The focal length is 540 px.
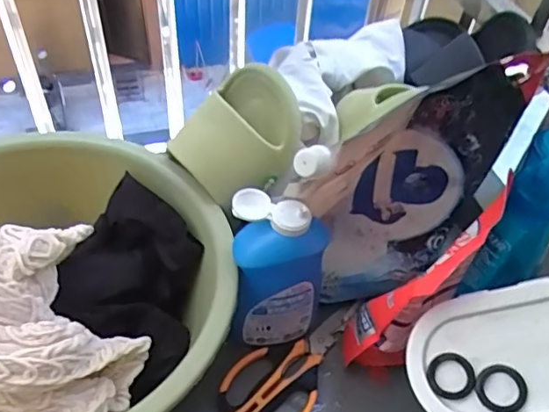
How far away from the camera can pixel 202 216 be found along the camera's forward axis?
0.519 meters

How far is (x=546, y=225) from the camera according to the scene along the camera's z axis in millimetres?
474

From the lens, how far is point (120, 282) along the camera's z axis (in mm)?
515

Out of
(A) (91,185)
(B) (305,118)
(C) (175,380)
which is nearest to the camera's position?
(C) (175,380)

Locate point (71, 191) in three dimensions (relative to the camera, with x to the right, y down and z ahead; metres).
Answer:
(-0.234, -0.016, 0.608)

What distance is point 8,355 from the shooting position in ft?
1.254

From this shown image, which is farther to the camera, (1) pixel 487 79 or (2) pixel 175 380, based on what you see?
(1) pixel 487 79

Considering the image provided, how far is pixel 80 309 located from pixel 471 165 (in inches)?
15.15

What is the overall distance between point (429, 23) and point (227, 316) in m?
0.488

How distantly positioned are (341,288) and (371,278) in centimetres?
3.4

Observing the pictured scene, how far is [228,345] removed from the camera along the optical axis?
546 mm

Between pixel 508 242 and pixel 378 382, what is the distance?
0.616ft

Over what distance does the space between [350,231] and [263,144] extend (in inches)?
5.21

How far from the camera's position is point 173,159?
0.548 metres

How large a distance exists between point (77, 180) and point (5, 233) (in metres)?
0.146

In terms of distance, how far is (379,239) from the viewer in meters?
0.562

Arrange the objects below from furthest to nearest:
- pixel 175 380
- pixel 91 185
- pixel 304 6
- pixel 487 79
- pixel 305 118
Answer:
pixel 304 6, pixel 91 185, pixel 305 118, pixel 487 79, pixel 175 380

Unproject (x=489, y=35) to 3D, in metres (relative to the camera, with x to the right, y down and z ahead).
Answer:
(0.232, -0.184, 0.595)

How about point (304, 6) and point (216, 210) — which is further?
point (304, 6)

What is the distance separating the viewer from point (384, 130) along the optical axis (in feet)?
1.403

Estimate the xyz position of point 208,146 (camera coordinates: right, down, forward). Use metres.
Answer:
(-0.065, -0.059, 0.527)

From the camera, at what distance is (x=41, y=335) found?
0.396 meters
